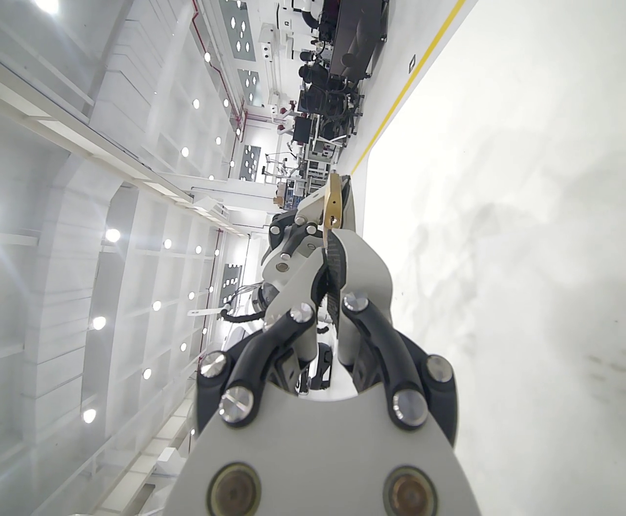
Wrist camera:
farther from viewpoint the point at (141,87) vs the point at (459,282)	The point at (141,87).
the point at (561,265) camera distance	0.14 m.
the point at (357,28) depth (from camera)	2.94 m.
